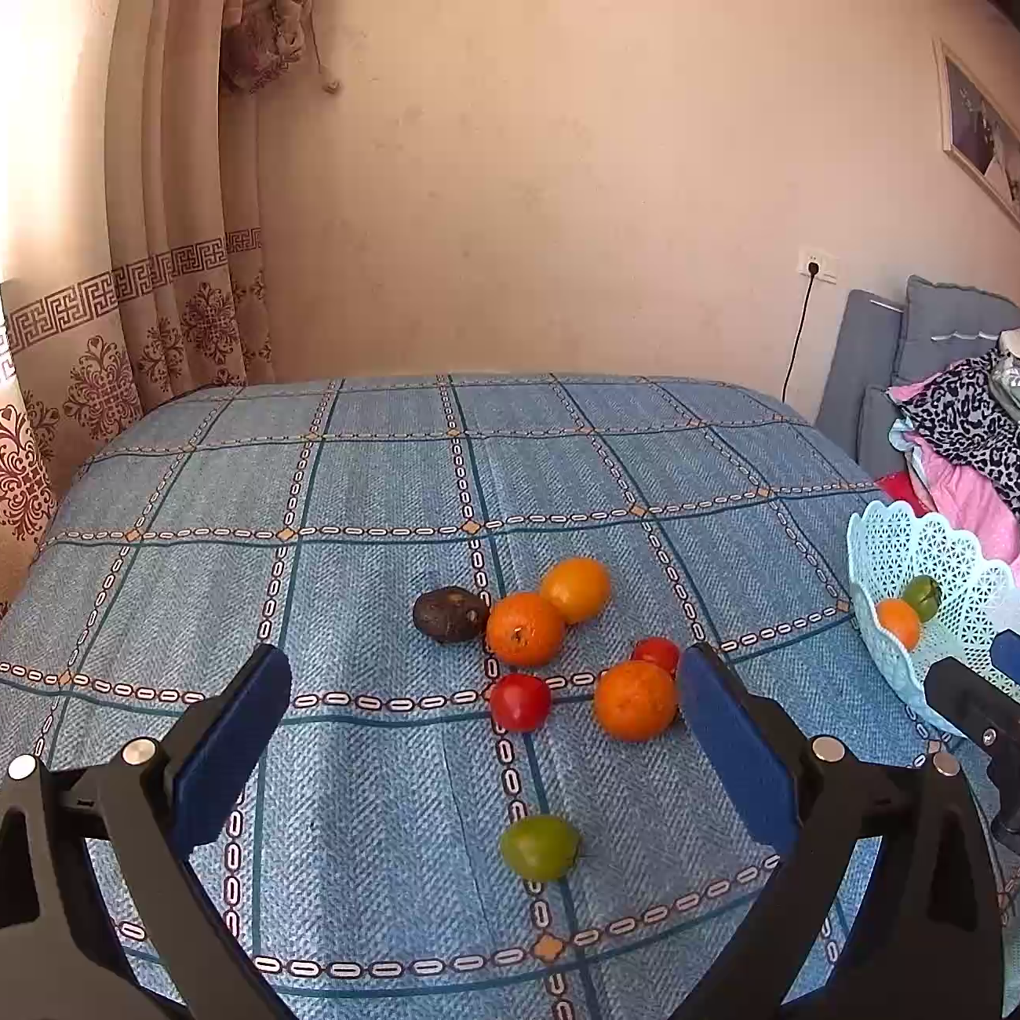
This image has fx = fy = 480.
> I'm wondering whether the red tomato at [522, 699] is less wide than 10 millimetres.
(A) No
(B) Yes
(A) No
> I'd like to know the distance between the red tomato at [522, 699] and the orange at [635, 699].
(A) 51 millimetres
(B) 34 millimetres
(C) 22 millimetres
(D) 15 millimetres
(A) 51 millimetres
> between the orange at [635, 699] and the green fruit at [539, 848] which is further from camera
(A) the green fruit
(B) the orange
(B) the orange
